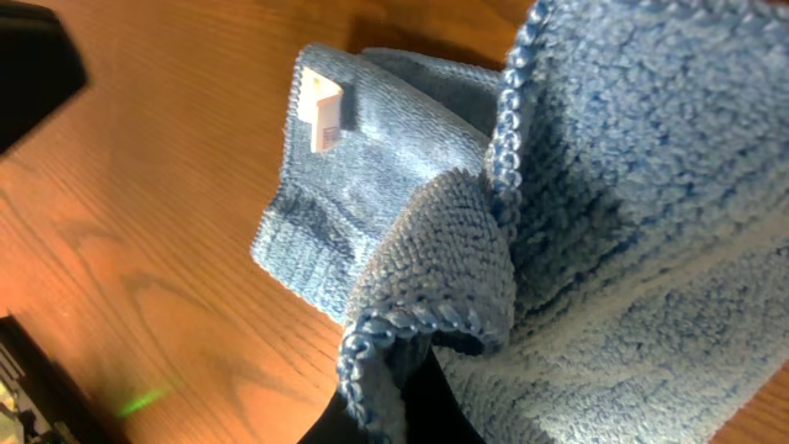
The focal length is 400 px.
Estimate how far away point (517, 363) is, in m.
0.122
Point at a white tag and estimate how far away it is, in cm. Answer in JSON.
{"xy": [318, 91], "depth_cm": 15.3}
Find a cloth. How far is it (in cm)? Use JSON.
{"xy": [629, 191], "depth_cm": 10.7}
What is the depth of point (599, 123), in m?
0.106
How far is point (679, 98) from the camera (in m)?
0.098
